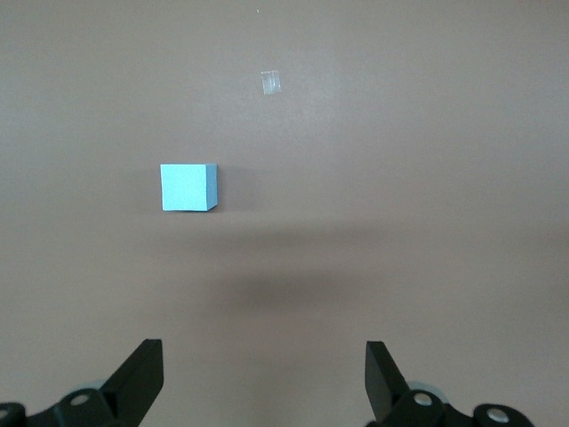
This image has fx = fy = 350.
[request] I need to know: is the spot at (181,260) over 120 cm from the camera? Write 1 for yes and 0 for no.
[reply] 0
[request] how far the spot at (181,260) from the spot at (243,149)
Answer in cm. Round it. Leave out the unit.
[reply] 19
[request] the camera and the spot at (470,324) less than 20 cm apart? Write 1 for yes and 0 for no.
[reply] 0
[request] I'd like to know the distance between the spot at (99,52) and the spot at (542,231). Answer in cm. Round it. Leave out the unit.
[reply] 69
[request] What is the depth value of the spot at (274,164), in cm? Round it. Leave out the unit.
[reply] 50
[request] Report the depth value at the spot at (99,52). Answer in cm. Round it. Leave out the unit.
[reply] 48
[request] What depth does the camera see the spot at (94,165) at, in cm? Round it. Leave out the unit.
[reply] 50
